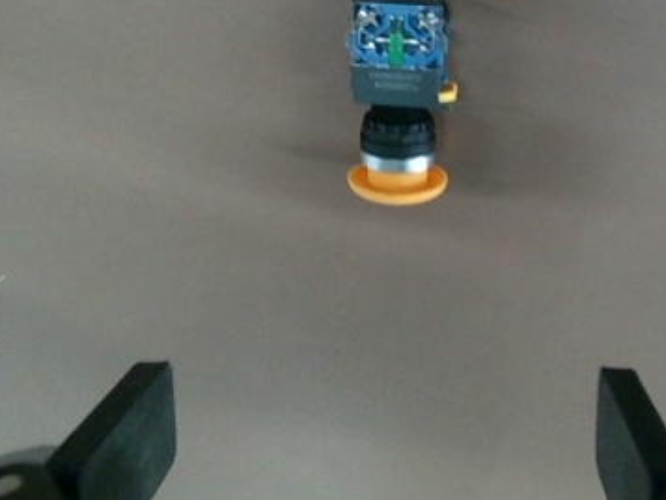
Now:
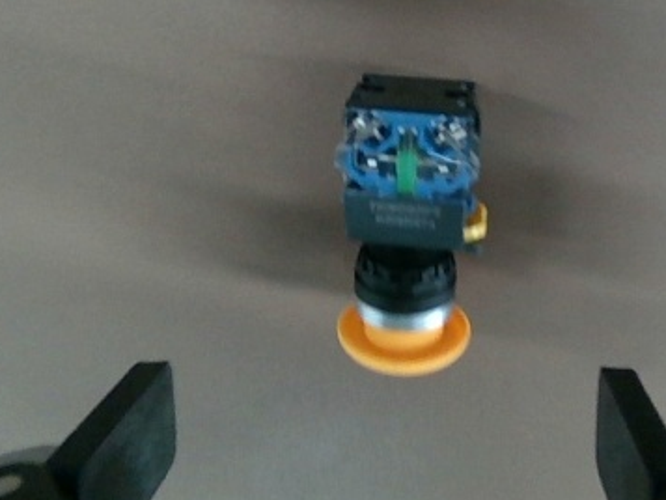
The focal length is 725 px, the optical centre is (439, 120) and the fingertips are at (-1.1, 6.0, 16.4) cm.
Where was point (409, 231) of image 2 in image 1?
[399, 93]
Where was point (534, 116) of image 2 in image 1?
[491, 16]
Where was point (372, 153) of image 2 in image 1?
[371, 37]
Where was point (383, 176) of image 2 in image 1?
[379, 53]
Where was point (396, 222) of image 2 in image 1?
[389, 87]
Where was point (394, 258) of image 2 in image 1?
[389, 117]
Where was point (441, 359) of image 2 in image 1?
[423, 194]
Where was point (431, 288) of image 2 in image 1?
[416, 139]
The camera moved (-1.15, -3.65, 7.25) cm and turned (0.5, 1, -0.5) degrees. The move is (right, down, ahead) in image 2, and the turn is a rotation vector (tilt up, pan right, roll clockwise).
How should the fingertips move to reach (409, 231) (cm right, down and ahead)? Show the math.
Same point in image 1: (399, 93)
Lens distortion: small
Corrected for the turn = (399, 93) rotated by (-0.5, -1, 0.5) degrees = (387, 99)
Parallax in y = 99 - 231 = -132 px
Pixels from centre = 99 - 120 = -21 px
Depth = (focal length × move down - pixels from centre × move ahead) / parallax = (725 × (-3.65) - (-21) × 7.25) / (-132) = (-2646.25 - (-152.25)) / (-132) = -2494 / (-132) = 18.9 cm
Right of the camera = (x - centre x) × depth / focal length = (409 - 439) × 18.9 / 725 = -0.8 cm
Down from the camera = (y - centre y) × depth / focal length = (231 - 120) × 18.9 / 725 = 2.9 cm
From the fingertips = (right, down, depth) - fingertips = (-0.8, 2.9, 18.9) - (-1.1, 6.0, 16.4) = (0.3, -3.1, 2.5) cm
If I closed now, would that point be between the fingertips? no
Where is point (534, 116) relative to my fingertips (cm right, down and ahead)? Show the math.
Same point in image 1: (491, 16)
Lens distortion: small
Corrected for the turn = (491, 16) rotated by (-0.5, -1, 0.5) degrees = (479, 23)
Parallax in y = 23 - 116 = -93 px
Pixels from centre = 23 - 120 = -97 px
Depth = (focal length × move down - pixels from centre × move ahead) / parallax = (725 × (-3.65) - (-97) × 7.25) / (-93) = (-2646.25 - (-703.25)) / (-93) = -1943 / (-93) = 20.9 cm
Right of the camera = (x - centre x) × depth / focal length = (534 - 439) × 20.9 / 725 = 2.7 cm
Down from the camera = (y - centre y) × depth / focal length = (116 - 120) × 20.9 / 725 = -0.1 cm
From the fingertips = (right, down, depth) - fingertips = (2.7, -0.1, 20.9) - (-1.1, 6.0, 16.4) = (3.8, -6.1, 4.5) cm
If I closed now, would that point be between the fingertips? no
